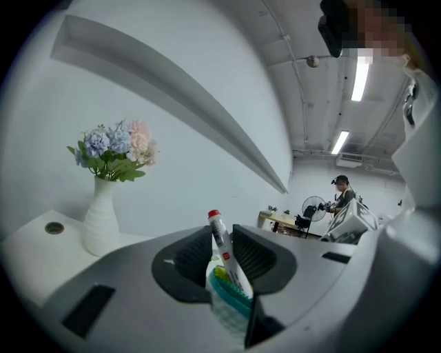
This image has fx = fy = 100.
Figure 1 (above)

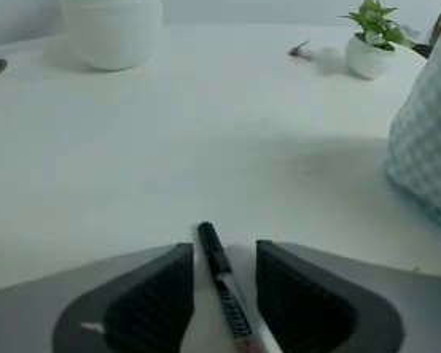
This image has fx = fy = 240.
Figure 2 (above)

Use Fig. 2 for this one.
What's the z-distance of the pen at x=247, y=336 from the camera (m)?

0.09 metres

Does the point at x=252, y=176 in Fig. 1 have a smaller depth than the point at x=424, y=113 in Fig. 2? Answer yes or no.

No

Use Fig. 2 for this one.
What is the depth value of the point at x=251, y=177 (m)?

0.15 metres

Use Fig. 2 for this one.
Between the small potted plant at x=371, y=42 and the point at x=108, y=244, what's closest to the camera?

The point at x=108, y=244

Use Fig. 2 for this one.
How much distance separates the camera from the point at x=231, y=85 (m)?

0.22 metres

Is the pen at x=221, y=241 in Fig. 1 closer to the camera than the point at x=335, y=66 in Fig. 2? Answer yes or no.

Yes

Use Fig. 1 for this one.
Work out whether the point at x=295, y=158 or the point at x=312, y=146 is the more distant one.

The point at x=295, y=158

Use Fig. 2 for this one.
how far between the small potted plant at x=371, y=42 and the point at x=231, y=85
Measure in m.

0.16 metres

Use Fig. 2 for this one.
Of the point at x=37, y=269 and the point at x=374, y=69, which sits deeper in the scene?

The point at x=374, y=69

